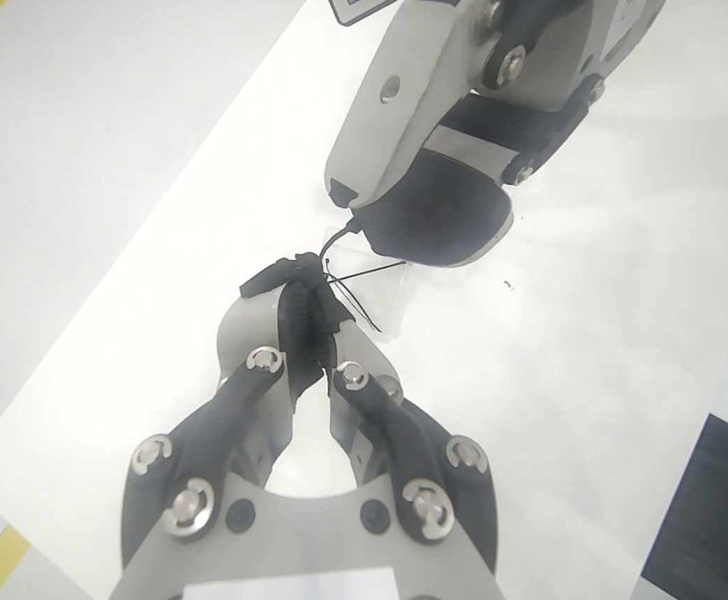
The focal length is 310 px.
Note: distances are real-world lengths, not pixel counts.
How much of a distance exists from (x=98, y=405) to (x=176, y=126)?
1184 millimetres

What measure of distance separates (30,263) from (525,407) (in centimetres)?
149.8

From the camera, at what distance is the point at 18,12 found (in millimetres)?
1068

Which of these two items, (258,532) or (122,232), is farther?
(122,232)

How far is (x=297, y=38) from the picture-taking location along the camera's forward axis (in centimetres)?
39.0

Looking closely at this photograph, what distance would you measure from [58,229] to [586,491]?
5.017ft

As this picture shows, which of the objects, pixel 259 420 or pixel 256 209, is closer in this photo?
pixel 259 420

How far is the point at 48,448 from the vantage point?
0.288 metres

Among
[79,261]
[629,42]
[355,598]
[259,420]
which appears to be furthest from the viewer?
[79,261]

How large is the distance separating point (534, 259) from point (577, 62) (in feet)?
0.963

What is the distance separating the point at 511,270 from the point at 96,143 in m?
1.470

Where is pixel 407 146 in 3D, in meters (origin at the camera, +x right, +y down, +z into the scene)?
(0.011, -0.042, 0.088)

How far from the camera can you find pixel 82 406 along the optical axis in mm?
298

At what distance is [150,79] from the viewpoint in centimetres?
109.5

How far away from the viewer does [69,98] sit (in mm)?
1048

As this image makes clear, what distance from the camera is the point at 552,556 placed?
12.67 inches

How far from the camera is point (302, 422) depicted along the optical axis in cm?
31.7

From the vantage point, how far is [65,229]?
97.1 cm

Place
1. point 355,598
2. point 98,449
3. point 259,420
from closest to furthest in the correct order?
point 355,598, point 259,420, point 98,449

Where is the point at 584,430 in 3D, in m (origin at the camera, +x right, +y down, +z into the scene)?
(0.204, 0.124, 0.343)

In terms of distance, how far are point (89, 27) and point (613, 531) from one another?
2.054 m

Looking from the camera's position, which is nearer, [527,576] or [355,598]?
[355,598]

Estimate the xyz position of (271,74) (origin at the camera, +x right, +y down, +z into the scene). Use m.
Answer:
(-0.121, -0.290, 0.381)
